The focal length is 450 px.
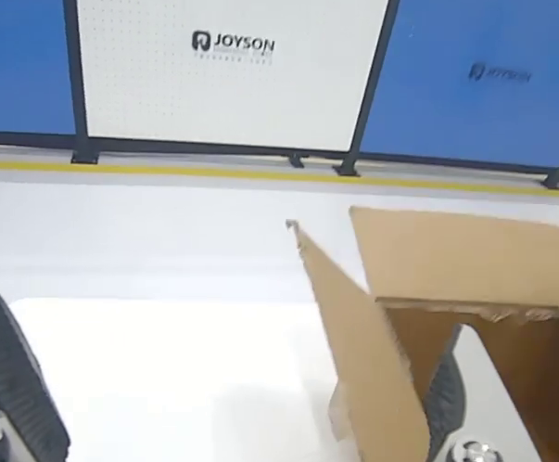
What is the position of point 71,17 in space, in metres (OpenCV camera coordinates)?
(-0.934, -0.961, 2.051)

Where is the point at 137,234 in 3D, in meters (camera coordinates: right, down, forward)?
(-0.589, 0.010, 1.829)

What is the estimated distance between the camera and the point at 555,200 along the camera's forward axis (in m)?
2.898

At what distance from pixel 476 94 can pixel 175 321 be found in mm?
2601

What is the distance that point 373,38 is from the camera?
241.7 cm

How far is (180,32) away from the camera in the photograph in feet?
7.219

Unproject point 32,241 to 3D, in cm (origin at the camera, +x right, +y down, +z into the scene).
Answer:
(-96.8, 3.2, 166.4)

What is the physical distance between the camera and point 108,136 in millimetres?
2362

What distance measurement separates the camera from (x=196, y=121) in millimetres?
2431

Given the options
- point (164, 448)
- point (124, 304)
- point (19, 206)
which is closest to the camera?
point (164, 448)

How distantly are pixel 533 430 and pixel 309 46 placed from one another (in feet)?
7.227

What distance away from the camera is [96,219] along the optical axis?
187.4cm

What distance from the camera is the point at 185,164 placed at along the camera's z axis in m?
2.480

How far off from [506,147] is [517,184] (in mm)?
280

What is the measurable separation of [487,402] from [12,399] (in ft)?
0.342

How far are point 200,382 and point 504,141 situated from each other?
289.6 cm

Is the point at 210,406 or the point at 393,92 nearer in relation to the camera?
the point at 210,406

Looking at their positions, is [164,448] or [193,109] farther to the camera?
[193,109]

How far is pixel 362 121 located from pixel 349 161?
223mm

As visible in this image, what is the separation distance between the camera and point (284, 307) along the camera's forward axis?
0.613 meters

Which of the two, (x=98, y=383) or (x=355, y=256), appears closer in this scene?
(x=98, y=383)

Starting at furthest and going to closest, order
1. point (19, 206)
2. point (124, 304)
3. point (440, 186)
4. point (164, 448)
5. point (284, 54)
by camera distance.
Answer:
1. point (440, 186)
2. point (284, 54)
3. point (19, 206)
4. point (124, 304)
5. point (164, 448)

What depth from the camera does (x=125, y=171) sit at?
2308 millimetres
